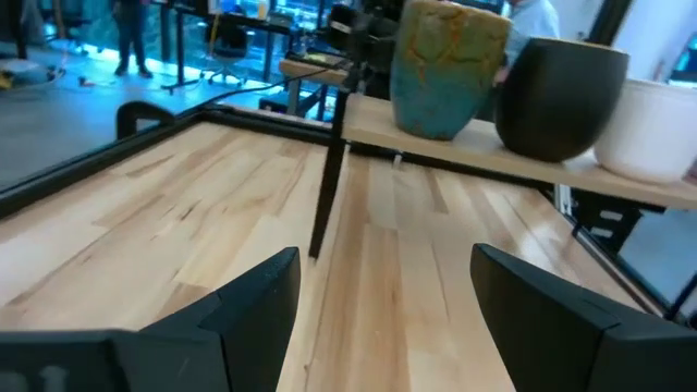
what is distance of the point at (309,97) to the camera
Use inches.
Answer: I'd say 95.9 inches.
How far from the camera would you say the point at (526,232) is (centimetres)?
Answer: Around 55.4 centimetres.
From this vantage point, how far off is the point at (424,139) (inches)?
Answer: About 13.5 inches.
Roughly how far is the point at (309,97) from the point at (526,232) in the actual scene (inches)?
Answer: About 82.9 inches, straight-line.
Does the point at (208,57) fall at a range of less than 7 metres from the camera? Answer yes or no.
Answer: Yes
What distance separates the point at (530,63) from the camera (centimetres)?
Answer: It's 33.3 centimetres away.
